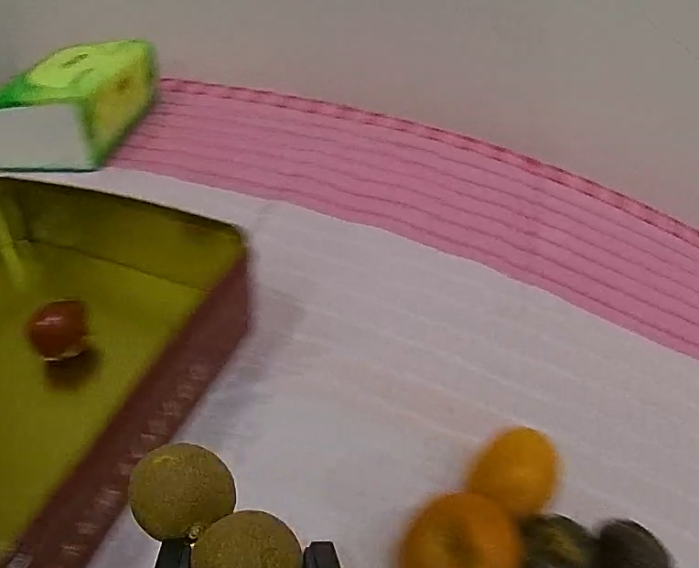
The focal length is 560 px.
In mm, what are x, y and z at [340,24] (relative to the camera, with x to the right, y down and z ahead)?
(1, -214, 428)

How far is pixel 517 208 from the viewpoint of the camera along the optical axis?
37.8 cm

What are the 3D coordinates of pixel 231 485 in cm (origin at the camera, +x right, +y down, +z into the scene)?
(-2.6, 4.4, 11.6)

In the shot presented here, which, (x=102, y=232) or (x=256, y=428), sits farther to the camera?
(x=102, y=232)

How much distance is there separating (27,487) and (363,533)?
13.7 centimetres

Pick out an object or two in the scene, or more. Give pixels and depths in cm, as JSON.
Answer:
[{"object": "twin fruit", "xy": [183, 489], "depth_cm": 10.9}]

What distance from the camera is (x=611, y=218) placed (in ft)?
1.273

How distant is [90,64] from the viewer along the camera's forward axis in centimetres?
38.1

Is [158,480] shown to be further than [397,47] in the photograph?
No

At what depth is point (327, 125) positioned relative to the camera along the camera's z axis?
0.441m

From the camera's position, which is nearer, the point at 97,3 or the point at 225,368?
the point at 225,368

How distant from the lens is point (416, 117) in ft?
1.492

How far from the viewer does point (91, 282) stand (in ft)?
0.927

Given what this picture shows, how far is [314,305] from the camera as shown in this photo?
0.938 feet

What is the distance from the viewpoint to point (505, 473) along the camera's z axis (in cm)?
19.1

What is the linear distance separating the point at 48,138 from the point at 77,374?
21.5cm

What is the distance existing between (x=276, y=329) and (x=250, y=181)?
0.459ft

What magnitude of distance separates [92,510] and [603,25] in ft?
1.410
